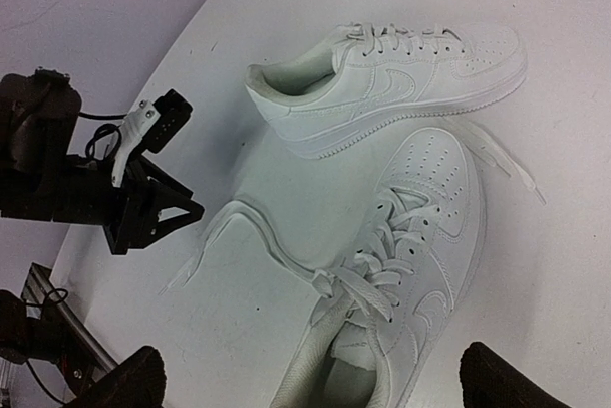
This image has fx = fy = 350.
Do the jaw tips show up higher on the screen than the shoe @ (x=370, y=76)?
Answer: No.
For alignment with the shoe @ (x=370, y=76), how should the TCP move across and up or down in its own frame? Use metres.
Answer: The in-plane displacement from the gripper axis to the shoe @ (x=370, y=76) amounts to 0.047 metres right and 0.051 metres up.
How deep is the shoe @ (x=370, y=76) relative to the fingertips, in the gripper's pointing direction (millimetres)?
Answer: In the pointing direction, the distance still to close between the jaws and the shoe @ (x=370, y=76) is 231 millimetres.
